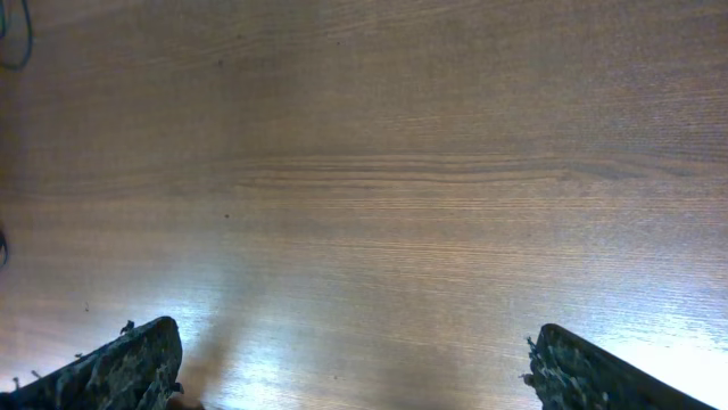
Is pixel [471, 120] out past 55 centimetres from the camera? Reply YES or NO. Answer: NO
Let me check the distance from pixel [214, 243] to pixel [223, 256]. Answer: 2.3 centimetres
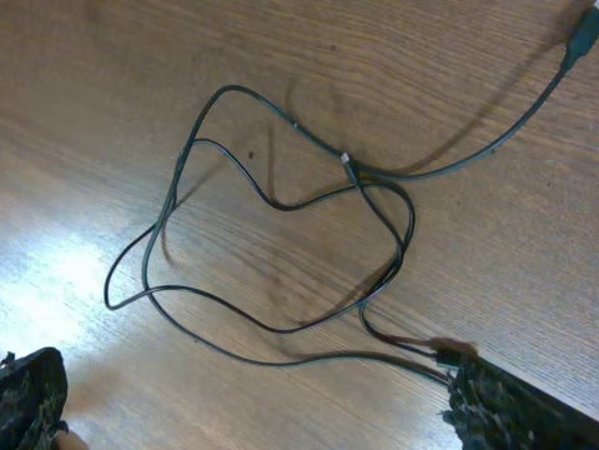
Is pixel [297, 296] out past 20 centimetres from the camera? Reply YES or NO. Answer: YES
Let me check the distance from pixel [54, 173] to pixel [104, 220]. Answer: 8.1 centimetres
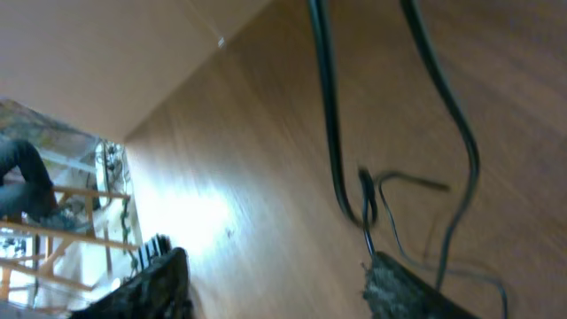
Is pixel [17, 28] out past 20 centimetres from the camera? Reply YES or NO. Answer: YES
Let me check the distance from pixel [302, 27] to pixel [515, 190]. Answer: 48.1 centimetres
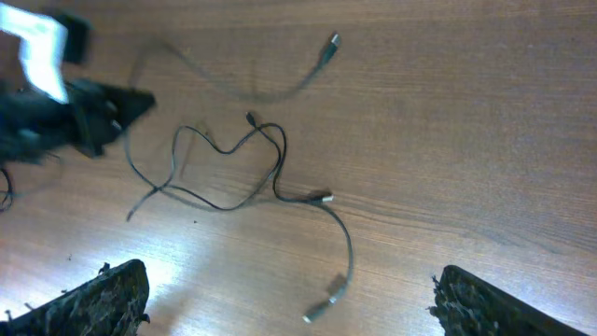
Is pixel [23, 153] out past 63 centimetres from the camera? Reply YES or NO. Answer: NO
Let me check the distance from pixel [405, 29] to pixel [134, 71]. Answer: 47.2 centimetres
